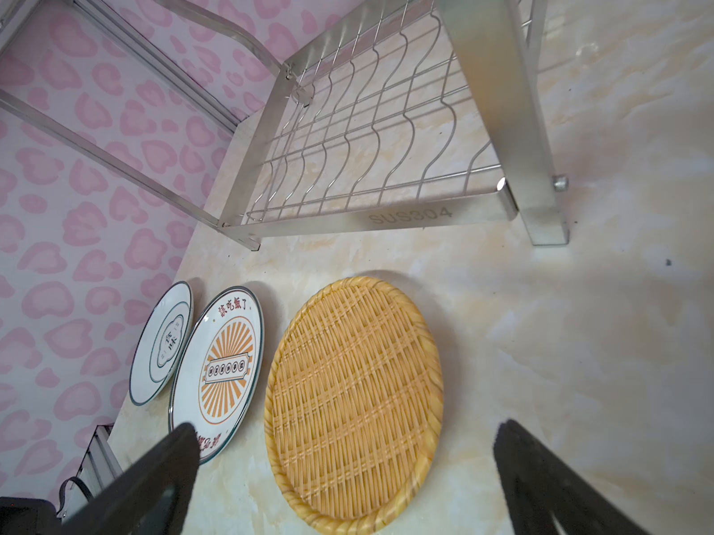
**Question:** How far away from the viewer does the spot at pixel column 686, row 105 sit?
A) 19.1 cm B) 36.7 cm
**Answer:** A

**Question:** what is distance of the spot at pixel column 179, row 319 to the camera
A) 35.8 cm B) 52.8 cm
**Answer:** B

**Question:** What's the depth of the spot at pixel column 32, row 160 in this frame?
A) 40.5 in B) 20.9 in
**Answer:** B

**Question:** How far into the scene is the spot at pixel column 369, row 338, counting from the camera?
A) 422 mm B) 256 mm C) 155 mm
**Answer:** B

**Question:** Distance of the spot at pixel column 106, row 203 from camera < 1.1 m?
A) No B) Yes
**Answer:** B

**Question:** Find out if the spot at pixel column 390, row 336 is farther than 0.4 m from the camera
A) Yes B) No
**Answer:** B

